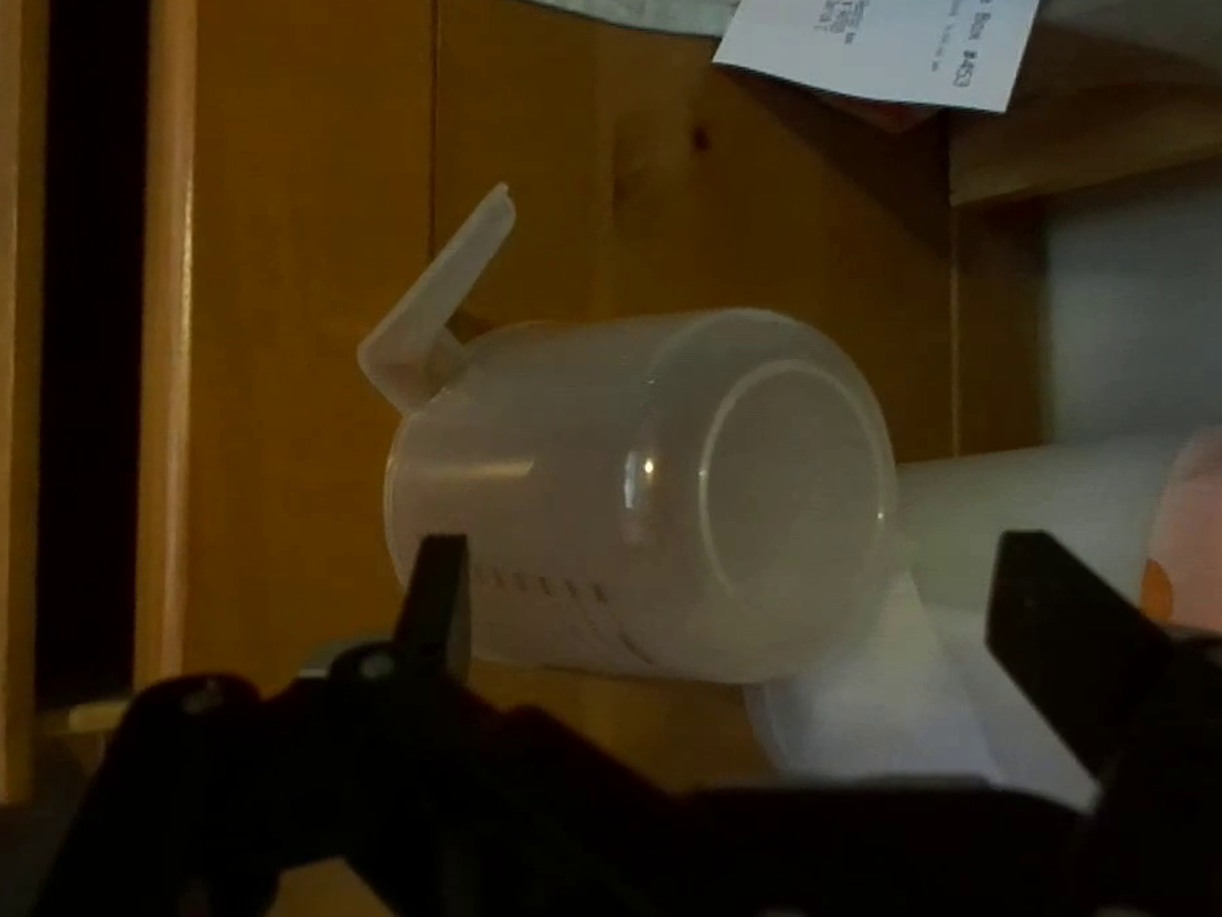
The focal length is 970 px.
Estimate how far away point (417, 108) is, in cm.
33.5
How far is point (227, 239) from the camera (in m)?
0.299
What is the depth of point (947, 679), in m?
0.350
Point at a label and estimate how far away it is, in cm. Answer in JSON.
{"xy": [901, 31], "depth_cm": 38.6}
